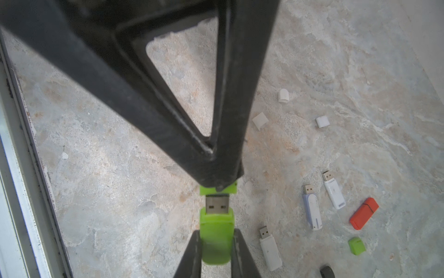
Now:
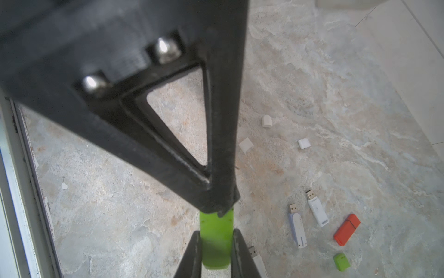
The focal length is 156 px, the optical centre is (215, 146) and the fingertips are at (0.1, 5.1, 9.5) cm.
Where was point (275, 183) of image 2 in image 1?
[290, 162]
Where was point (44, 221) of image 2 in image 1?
[44, 192]
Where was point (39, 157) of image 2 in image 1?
[36, 123]
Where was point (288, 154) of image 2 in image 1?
[304, 133]
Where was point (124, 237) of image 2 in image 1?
[130, 212]
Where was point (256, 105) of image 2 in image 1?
[272, 78]
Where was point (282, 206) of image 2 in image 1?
[297, 186]
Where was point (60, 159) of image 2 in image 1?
[59, 126]
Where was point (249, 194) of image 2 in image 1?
[262, 172]
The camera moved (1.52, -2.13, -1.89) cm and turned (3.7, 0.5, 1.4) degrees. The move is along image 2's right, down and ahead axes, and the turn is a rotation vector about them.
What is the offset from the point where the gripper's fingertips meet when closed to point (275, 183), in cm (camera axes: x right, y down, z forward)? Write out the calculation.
Same point in image 1: (290, 162)
Lens distortion: small
Without the rotation = (290, 162) rotated by (-3.7, -0.5, -1.4) degrees = (289, 170)
Disparity in x = 289 - 275 = 14 px
Pixels from centre = 289 - 215 = 74 px
Depth = (focal length * move right - pixels from centre * move ahead) / disparity = (156 * 1.52 - 74 * (-1.89)) / 14 = (237.12 - (-139.86)) / 14 = 376.98 / 14 = 26.9 cm
Right of the camera ~ 10.4 cm
Down from the camera ~ 5.9 cm
Offset = (right, down, depth) - fingertips = (10.4, 5.9, 26.9) - (0.1, 5.1, 9.5) = (10.3, 0.8, 17.4) cm
Is that point where the fingertips would close? no
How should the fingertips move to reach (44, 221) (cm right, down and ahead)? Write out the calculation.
Same point in image 1: (44, 192)
Lens distortion: small, but non-square pixels can throw off triangulation
Estimated depth ~ 19.2 cm
Right of the camera ~ -21.2 cm
Down from the camera ~ 8.5 cm
Offset = (right, down, depth) - fingertips = (-21.2, 8.5, 19.2) - (0.1, 5.1, 9.5) = (-21.3, 3.4, 9.7) cm
Is that point where the fingertips would close? no
